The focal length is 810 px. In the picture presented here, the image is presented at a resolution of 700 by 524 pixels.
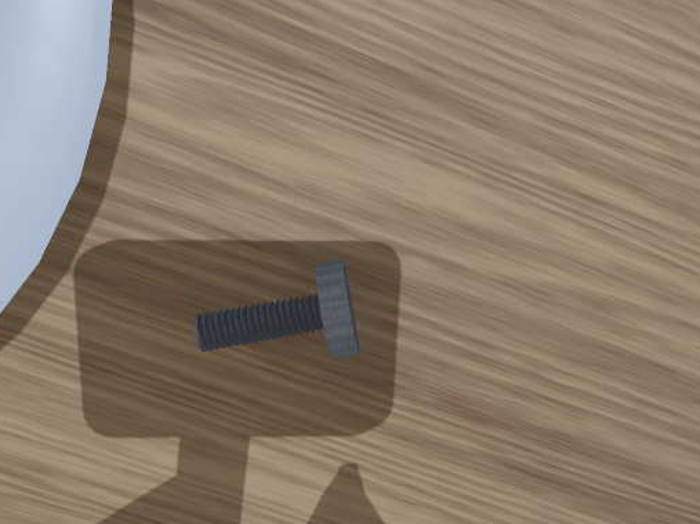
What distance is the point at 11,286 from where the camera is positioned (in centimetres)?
14.5

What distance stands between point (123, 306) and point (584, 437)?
0.347 ft

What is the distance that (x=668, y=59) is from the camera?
0.157 meters

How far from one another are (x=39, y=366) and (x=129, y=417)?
0.022 metres

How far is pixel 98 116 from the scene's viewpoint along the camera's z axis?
0.158 m

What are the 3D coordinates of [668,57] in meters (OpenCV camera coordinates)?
(0.062, -0.040, 0.157)

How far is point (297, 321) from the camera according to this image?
0.159 metres

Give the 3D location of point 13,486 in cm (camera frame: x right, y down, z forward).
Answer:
(-7.5, 5.0, 18.2)

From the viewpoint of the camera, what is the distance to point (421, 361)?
6.90 inches

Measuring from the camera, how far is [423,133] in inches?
6.31

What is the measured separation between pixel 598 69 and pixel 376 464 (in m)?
0.097

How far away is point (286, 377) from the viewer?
175 mm

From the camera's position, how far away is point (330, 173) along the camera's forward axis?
0.162 metres
